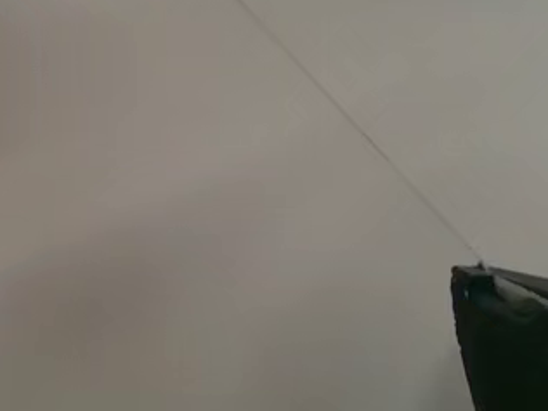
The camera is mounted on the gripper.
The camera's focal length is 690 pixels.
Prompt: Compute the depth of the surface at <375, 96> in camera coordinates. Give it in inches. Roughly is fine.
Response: 12 in

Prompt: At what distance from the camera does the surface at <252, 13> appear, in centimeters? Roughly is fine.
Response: 29 cm

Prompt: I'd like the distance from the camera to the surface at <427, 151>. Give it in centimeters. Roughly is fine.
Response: 30 cm

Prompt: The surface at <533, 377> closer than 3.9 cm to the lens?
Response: nope

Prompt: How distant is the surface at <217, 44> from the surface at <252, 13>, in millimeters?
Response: 29 mm

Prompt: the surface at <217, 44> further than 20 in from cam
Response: nope

